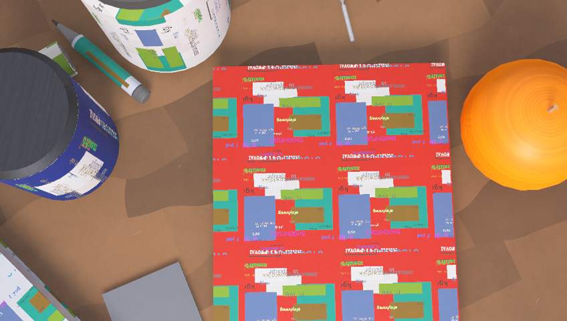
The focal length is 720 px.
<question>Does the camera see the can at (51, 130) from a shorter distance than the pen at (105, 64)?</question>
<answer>yep</answer>
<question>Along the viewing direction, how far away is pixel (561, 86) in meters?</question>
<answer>roughly 0.430 m</answer>
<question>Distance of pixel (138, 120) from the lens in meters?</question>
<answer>roughly 0.502 m</answer>
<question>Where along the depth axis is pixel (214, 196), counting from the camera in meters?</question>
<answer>roughly 0.473 m</answer>
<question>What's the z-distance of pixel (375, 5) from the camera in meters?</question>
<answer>roughly 0.516 m</answer>
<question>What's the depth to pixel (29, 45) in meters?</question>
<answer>roughly 0.511 m</answer>
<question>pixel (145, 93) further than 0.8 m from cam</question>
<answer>nope</answer>
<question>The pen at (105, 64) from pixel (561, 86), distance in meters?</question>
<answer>roughly 0.296 m</answer>
